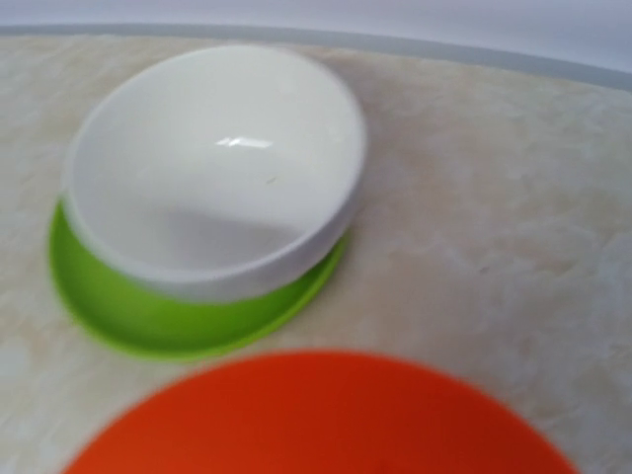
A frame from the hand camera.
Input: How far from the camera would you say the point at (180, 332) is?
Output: 8.5 inches
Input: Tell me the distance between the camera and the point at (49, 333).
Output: 9.0 inches
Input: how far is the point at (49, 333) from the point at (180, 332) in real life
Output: 2.8 inches
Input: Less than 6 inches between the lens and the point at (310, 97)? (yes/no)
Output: no
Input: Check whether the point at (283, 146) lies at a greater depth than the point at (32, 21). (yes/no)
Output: no
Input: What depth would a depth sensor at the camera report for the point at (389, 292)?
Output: 8.9 inches
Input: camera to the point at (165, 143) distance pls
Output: 8.8 inches
